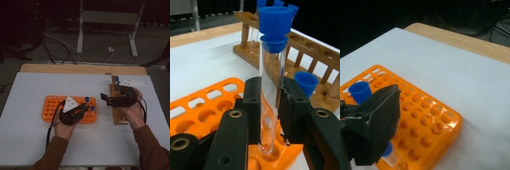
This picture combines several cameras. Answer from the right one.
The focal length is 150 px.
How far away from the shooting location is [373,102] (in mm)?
75

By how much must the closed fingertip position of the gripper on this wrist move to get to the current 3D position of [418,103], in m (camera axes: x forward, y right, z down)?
(0.148, -0.035, 0.025)

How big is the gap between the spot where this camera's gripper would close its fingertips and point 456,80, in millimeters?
238

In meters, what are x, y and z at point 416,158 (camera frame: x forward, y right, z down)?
(0.201, -0.010, 0.094)

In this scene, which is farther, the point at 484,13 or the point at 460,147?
the point at 484,13

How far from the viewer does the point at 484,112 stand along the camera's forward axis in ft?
0.889

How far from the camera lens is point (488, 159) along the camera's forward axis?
0.218 m

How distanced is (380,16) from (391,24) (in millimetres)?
116

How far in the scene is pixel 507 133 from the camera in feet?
0.770

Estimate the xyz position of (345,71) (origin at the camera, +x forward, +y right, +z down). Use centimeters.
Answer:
(45.8, -21.7, -3.6)

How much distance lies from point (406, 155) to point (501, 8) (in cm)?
200.8

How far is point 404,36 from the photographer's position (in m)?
0.540

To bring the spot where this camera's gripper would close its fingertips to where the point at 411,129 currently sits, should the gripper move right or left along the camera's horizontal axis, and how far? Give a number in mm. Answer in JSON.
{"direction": "left", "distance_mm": 44}

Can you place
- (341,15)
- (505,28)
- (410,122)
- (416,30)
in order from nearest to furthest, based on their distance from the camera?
(410,122)
(416,30)
(341,15)
(505,28)

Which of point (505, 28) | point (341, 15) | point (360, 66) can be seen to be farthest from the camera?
point (505, 28)

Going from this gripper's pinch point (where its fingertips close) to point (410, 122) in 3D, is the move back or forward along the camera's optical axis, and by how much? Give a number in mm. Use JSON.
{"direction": "forward", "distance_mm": 129}

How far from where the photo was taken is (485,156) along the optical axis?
0.724 ft

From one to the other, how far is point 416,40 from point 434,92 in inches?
9.35

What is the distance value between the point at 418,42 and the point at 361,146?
0.459 meters

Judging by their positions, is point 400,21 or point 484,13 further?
point 484,13

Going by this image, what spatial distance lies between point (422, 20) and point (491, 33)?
0.746 m

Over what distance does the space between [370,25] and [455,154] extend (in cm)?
104.6

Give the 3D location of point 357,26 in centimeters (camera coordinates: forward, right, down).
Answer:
(98.8, -40.1, -35.3)

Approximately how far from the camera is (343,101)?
0.181m

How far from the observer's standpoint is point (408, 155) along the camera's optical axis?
20.3cm

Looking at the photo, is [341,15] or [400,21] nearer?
[341,15]

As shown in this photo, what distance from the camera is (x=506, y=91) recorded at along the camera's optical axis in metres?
0.290
